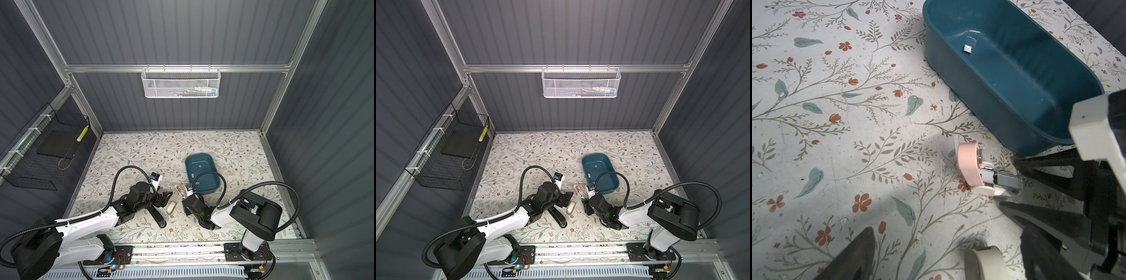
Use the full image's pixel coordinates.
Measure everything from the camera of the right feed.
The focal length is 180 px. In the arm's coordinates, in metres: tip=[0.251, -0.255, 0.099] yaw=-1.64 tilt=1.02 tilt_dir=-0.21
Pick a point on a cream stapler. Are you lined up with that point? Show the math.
Cream stapler: at (987, 267)
Going straight down, the gripper lands at: (925, 241)
Error right in the image ~ 0.047 m
Error up in the image ~ -0.017 m
Image right, in the arm's axes = (cos(yaw), sin(yaw)) = (cos(-1.64), sin(-1.64)) = (-0.069, -0.998)
Image up, in the arm's axes = (-sin(yaw), cos(yaw)) = (0.998, -0.069)
Move = error right * image right + error up * image up = 0.047 * (-0.069, -0.998) + (-0.017) * (0.998, -0.069) = (-0.020, -0.046) m
Target = tip + move = (0.251, -0.255) + (-0.020, -0.046) = (0.231, -0.301) m
Length of the move = sqrt((-0.020)**2 + (-0.046)**2) = 0.050 m
Lined up (within 0.02 m)? 0.050 >= 0.02, so no
